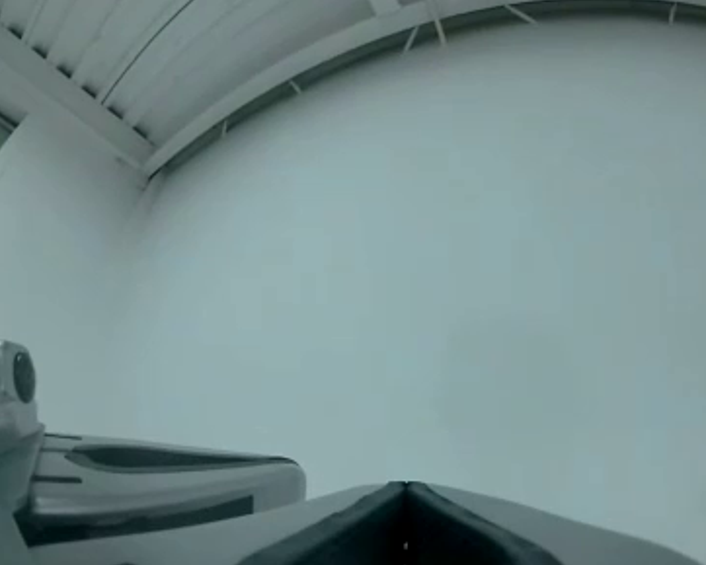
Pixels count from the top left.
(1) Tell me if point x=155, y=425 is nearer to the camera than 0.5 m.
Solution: Nope.
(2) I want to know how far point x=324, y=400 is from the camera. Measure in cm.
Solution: 59.6 cm.
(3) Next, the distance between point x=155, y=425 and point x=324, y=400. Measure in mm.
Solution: 744 mm.
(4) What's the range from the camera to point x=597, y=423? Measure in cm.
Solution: 31.4 cm.
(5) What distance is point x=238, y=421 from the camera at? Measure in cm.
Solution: 69.7 cm.
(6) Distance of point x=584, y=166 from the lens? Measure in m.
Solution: 0.531 m.
